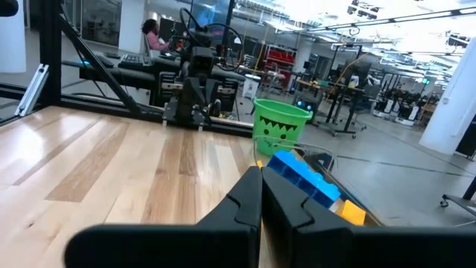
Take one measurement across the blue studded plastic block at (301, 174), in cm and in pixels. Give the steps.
Physical size ≈ 12.5 cm
Endpoints: (274, 155), (335, 199)
Size in the image = √((335 − 274)² + (199 − 155)²) = 75 px
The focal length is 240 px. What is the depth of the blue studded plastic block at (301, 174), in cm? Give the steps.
Depth = focal length × physical size ÷ size in the image = 240 × 12.5 ÷ 75 = 40.0 cm
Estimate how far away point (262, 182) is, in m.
0.09
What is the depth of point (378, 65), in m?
5.81
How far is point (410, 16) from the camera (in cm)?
530.5
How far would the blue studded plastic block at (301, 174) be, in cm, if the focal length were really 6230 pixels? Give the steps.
Depth = focal length × physical size ÷ size in the image = 6230 × 12.5 ÷ 75 = 1038.3 cm
